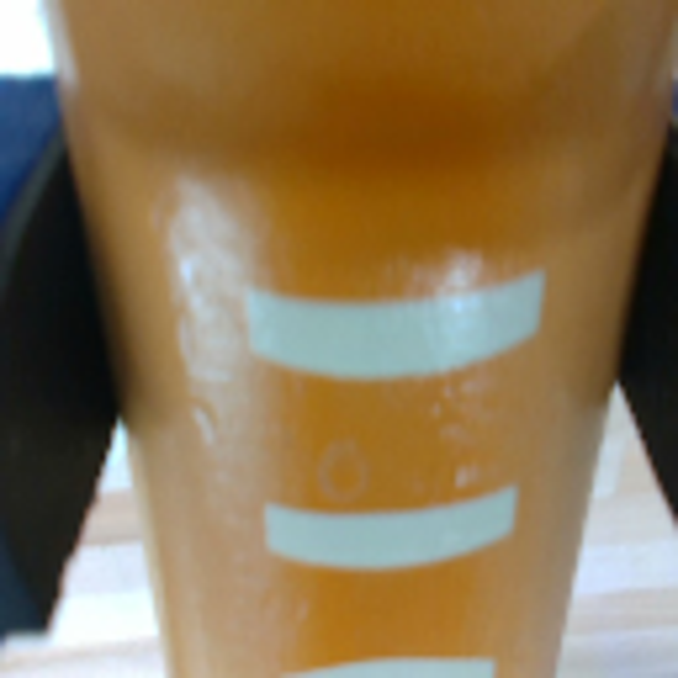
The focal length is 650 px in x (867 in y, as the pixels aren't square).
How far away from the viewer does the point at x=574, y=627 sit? Roughly 44.7 cm from the viewpoint.
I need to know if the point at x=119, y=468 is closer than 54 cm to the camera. yes
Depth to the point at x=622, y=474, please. Approximately 37.6 cm.
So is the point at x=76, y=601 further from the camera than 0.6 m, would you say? no
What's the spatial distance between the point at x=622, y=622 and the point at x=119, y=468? Just about 33.5 cm.
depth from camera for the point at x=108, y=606 About 42.4 cm from the camera.
